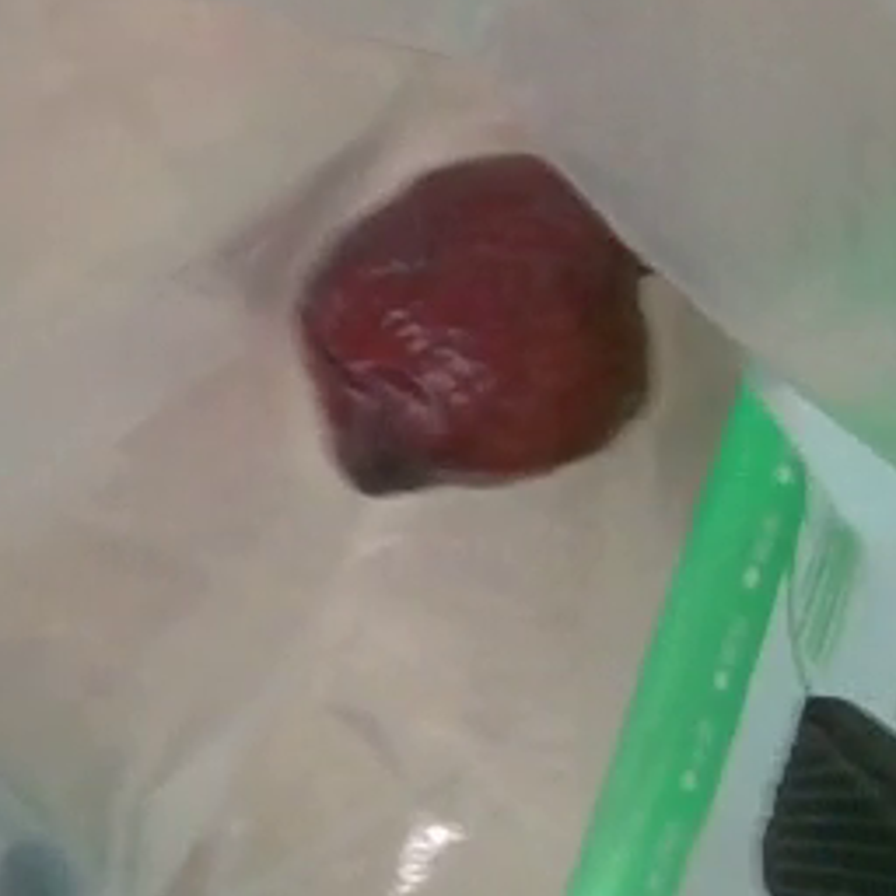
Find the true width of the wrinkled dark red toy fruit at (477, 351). 3.0 inches
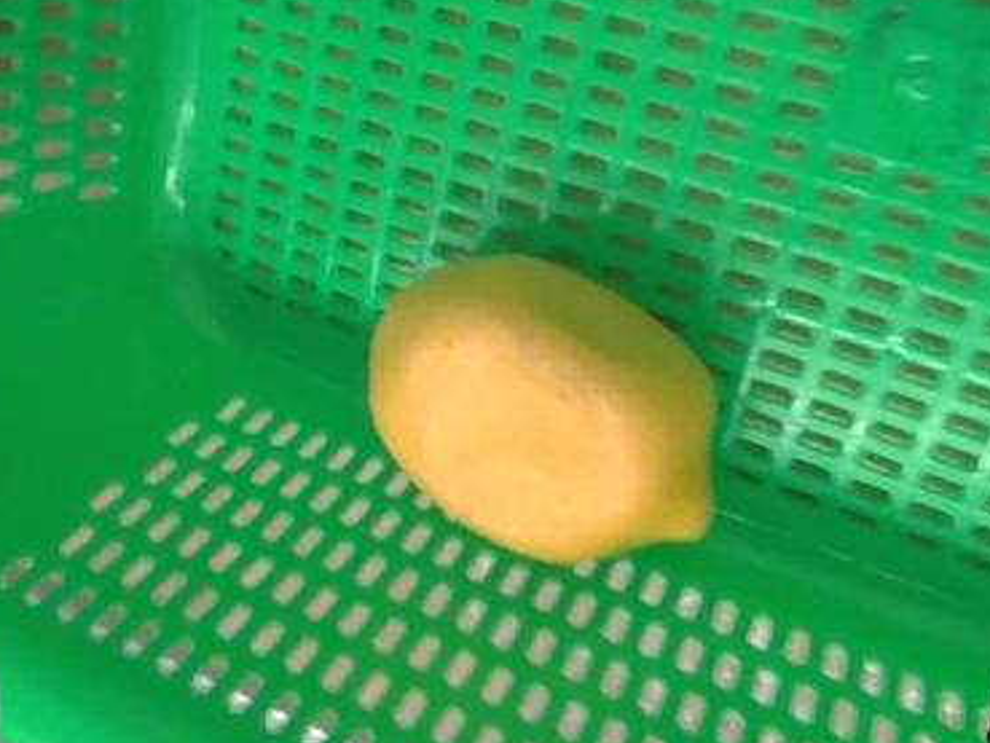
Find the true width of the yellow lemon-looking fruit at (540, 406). 2.4 inches
